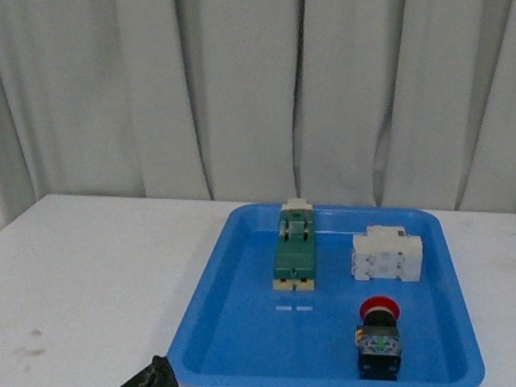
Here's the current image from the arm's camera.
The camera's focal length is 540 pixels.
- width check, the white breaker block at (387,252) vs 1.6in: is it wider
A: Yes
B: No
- A
